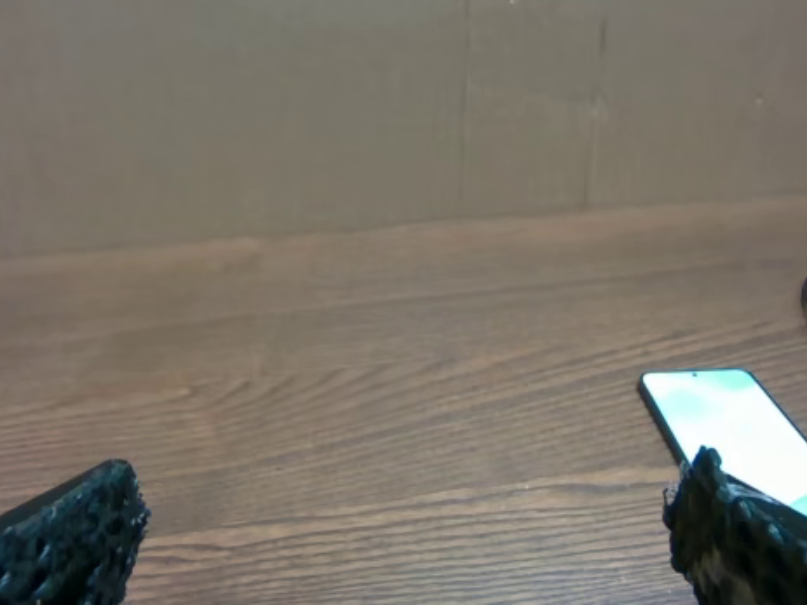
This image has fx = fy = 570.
the phone @ x=717, y=412 L/R of the fingertips - Right
the phone @ x=717, y=412 along-axis offset from the gripper tips - 8 inches
